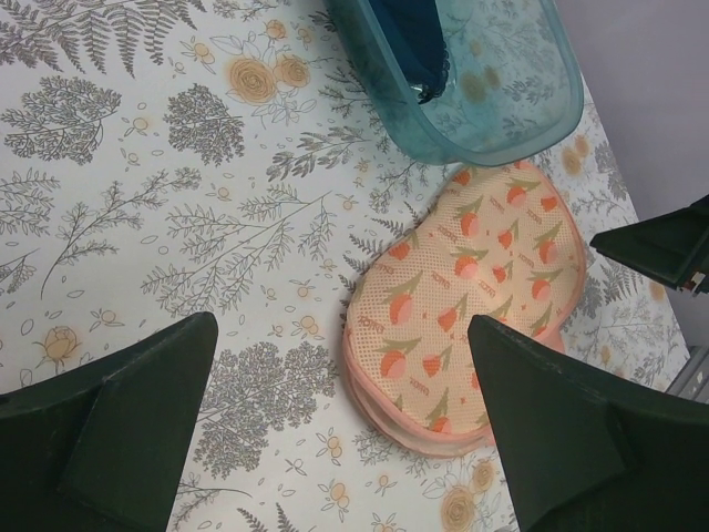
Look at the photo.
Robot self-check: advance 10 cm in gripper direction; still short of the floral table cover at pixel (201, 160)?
yep
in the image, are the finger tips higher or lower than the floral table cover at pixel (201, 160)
lower
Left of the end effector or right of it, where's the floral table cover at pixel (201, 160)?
left
